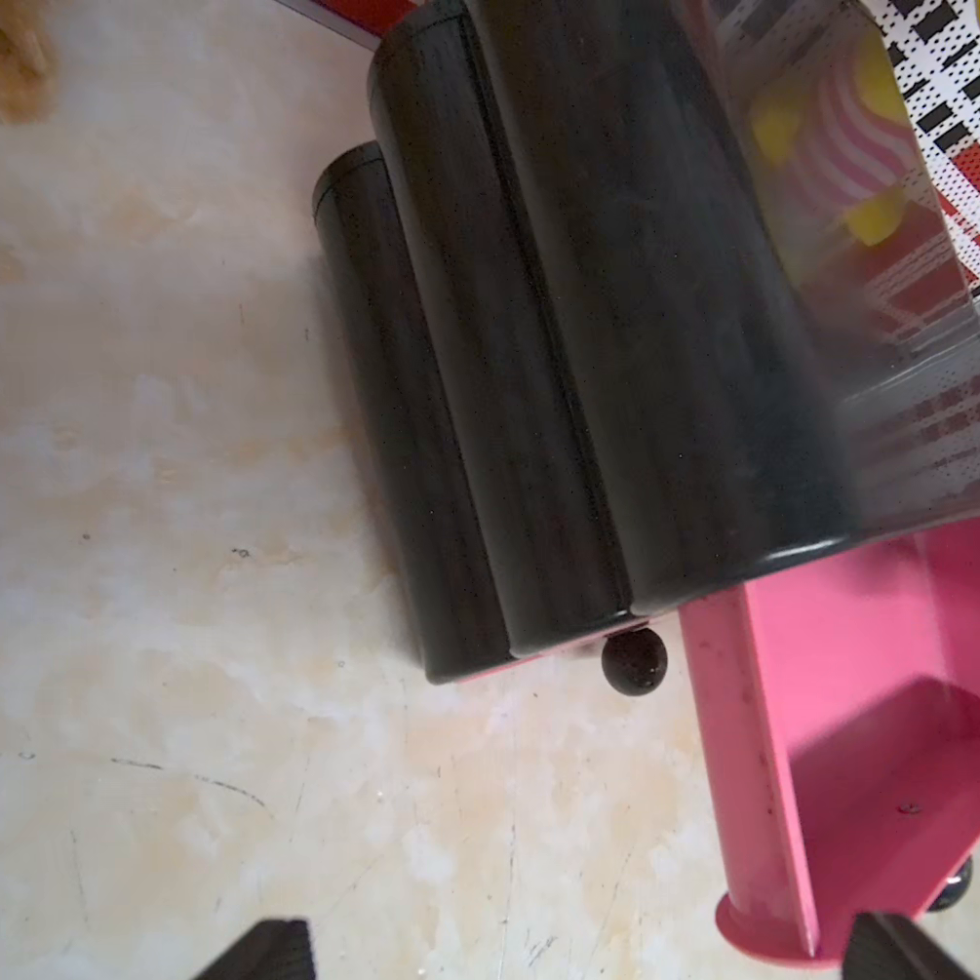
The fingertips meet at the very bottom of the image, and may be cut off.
### Does the round black knob located at (629, 672) lie closer than 20 inches to the tips of the claw? Return a boolean.
true

